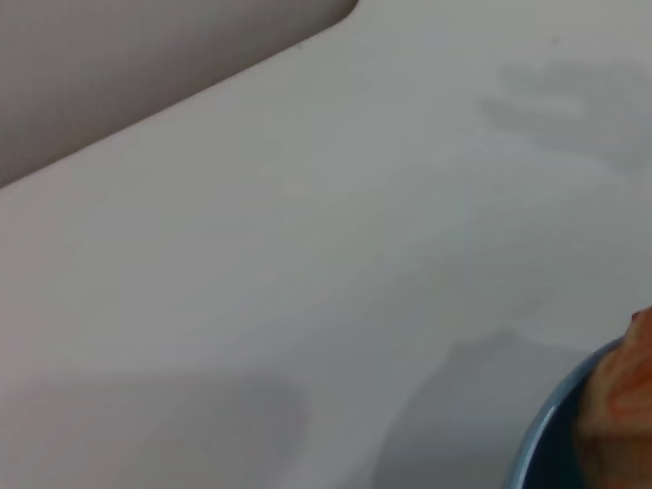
The spot at (182, 192) is farther from the camera than the spot at (215, 403) by 50 millimeters.
Ranking the spot at (374, 230) and the spot at (195, 64) by depth, the farther comes out as the spot at (195, 64).
The spot at (182, 192) lies at a distance from the spot at (189, 380) of about 84 millimeters.
In terms of distance to the camera, between the spot at (189, 380) and the spot at (369, 143) the larger belongs to the spot at (369, 143).
The estimated depth of the spot at (438, 201) from the camera is 315 millimeters.
